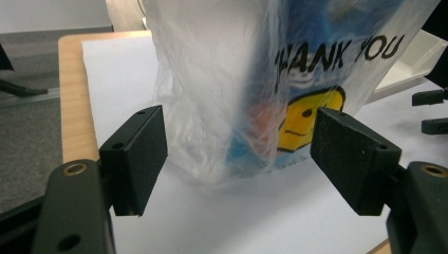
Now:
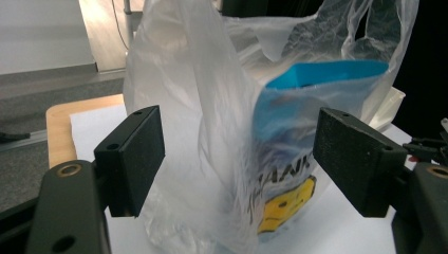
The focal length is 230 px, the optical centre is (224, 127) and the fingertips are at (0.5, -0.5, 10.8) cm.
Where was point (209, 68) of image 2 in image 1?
out of view
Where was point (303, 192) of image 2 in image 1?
[331, 104]
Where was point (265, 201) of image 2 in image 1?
[288, 101]
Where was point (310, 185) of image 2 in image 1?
[338, 101]
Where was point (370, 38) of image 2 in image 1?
out of view
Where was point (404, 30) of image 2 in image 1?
out of view
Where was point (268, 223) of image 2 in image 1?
[288, 139]
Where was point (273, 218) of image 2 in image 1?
[293, 132]
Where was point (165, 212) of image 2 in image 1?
[175, 128]
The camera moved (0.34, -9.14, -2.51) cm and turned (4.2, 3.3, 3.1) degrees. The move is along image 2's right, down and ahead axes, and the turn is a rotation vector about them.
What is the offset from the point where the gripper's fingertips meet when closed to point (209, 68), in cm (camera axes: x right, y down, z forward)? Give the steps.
Same point in image 1: out of view, so can't triangulate
Estimated depth ≈ 12.4 cm
Right of the camera = (x - centre x) · depth / focal length = (209 - 224) · 12.4 / 230 = -0.8 cm
Down from the camera = (y - centre y) · depth / focal length = (68 - 127) · 12.4 / 230 = -3.2 cm
From the fingertips = (right, down, depth) - fingertips = (-0.8, -3.2, 12.4) - (0.5, -0.5, 10.8) = (-1.3, -2.7, 1.6) cm
Would the fingertips close on that exact spot? no
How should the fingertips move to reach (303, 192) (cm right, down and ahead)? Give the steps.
Same point in image 1: (331, 104)
Lens distortion: small
With the camera's turn undone = (331, 104) rotated by (-4.2, -3.3, -3.1) degrees = (314, 116)
Parallax in y = 116 - 192 = -76 px
Pixels from centre = 116 - 127 = -11 px
Depth = (focal length · move down - pixels from centre · move ahead) / parallax = (230 · (-9.14) - (-11) · (-2.51)) / (-76) = (-2102.2 - 27.61) / (-76) = -2129.81 / (-76) = 28.0 cm
Right of the camera = (x - centre x) · depth / focal length = (303 - 224) · 28.0 / 230 = 9.6 cm
Down from the camera = (y - centre y) · depth / focal length = (192 - 127) · 28.0 / 230 = 7.9 cm
From the fingertips = (right, down, depth) - fingertips = (9.6, 7.9, 28.0) - (0.5, -0.5, 10.8) = (9.1, 8.4, 17.2) cm
Would the fingertips close on that exact spot? no
